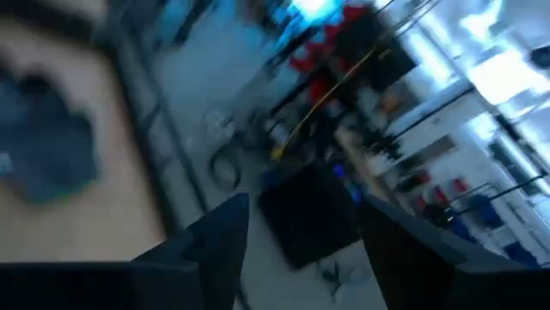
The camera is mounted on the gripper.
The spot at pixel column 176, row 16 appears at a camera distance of 8ft.
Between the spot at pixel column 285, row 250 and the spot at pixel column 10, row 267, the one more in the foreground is the spot at pixel column 10, row 267.
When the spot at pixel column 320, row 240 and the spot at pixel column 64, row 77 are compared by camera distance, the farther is the spot at pixel column 320, row 240.
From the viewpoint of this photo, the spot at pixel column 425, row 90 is 9ft away.
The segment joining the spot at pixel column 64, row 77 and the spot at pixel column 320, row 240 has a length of 6ft.
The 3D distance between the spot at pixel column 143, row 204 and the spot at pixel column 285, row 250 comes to 6ft.
